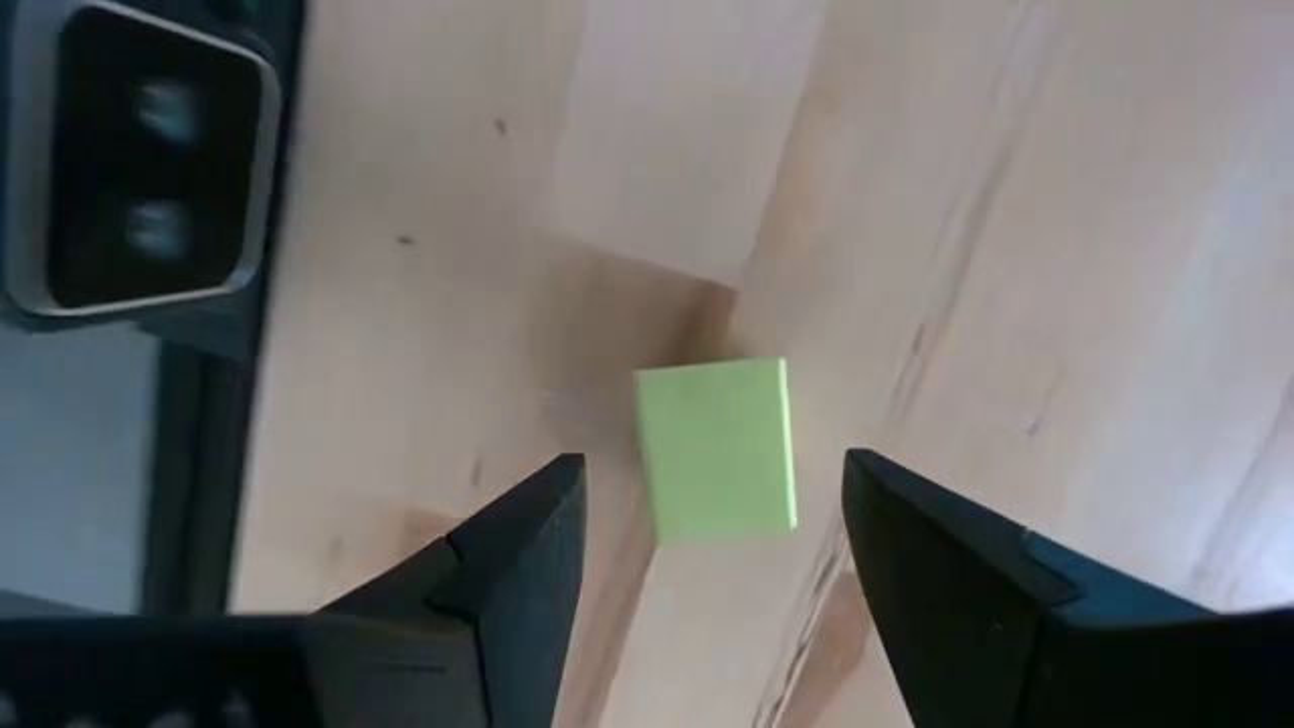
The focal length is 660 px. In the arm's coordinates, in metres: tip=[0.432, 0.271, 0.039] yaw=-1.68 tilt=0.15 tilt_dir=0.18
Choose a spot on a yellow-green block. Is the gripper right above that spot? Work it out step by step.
Yellow-green block: pixel (712, 405)
Spot straight below the gripper: (718, 438)
Offset right in the picture ≈ -0.002 m
Offset up in the picture ≈ 0.007 m
Picture right, in the arm's axes = (cos(yaw), sin(yaw)) = (cos(-1.68), sin(-1.68)) = (-0.109, -0.994)
Picture up, in the arm's axes = (-sin(yaw), cos(yaw)) = (0.994, -0.109)
Move = offset right × picture right + offset up × picture up = -0.002 × (-0.109, -0.994) + 0.007 × (0.994, -0.109) = (0.007, 0.001) m
Goal = tip + move = (0.432, 0.271) + (0.007, 0.001) = (0.439, 0.272) m
Distance to move = √(0.007² + 0.001²) = 0.007 m
Lined up (within 0.02 m)? 0.007 < 0.02, so yes
